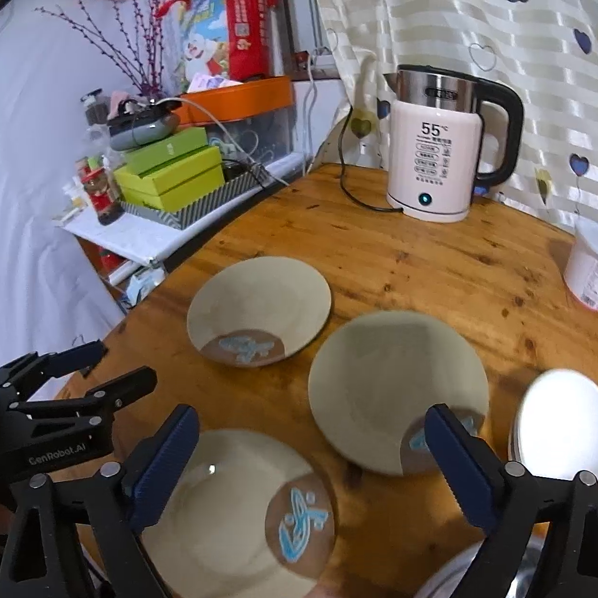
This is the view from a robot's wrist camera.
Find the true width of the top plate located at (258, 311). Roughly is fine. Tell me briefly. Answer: Around 15 centimetres, I'd say.
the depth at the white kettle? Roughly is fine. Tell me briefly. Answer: Roughly 29 centimetres from the viewpoint.
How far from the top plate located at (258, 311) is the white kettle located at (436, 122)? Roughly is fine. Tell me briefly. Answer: Close to 33 centimetres.
